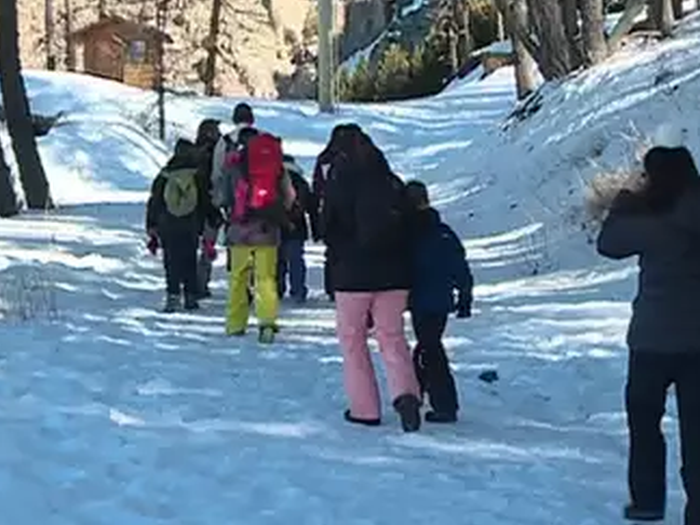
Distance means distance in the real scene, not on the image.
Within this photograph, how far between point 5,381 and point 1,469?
2.65m

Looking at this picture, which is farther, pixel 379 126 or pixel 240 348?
pixel 379 126

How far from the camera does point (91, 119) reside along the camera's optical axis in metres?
40.4

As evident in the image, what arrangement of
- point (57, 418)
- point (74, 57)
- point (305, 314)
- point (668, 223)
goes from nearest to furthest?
point (668, 223) < point (57, 418) < point (305, 314) < point (74, 57)

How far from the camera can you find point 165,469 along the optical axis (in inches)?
314

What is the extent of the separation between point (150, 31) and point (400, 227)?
50693mm

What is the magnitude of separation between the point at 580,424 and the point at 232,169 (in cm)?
479

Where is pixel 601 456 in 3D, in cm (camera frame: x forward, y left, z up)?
(924, -146, -113)

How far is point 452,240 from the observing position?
999cm

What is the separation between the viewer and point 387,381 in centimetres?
1047

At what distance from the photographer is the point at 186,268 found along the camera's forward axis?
15068 millimetres

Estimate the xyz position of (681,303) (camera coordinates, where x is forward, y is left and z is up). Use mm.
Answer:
(7301, -1527, -189)

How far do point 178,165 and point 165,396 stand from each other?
16.4 ft

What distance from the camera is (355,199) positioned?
32.4 ft

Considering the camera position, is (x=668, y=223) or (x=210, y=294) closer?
(x=668, y=223)

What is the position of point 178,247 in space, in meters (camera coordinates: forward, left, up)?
(14.96, 1.59, 0.14)

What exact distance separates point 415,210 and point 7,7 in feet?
57.6

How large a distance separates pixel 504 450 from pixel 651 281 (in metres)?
2.21

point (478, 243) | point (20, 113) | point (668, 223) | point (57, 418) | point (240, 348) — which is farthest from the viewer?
point (20, 113)

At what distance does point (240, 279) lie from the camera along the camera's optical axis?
13100mm

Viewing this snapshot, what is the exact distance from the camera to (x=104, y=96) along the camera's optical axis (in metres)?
45.6

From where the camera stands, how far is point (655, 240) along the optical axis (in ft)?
24.1

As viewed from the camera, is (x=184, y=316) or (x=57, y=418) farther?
(x=184, y=316)
